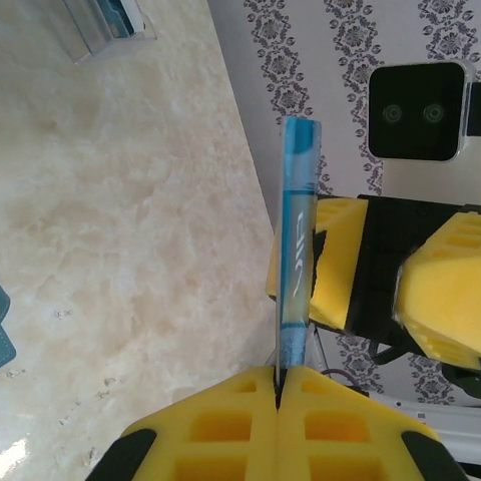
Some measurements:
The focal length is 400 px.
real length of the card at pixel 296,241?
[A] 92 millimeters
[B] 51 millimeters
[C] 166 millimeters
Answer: [B] 51 millimeters
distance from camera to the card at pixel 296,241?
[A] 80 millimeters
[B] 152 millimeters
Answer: [A] 80 millimeters
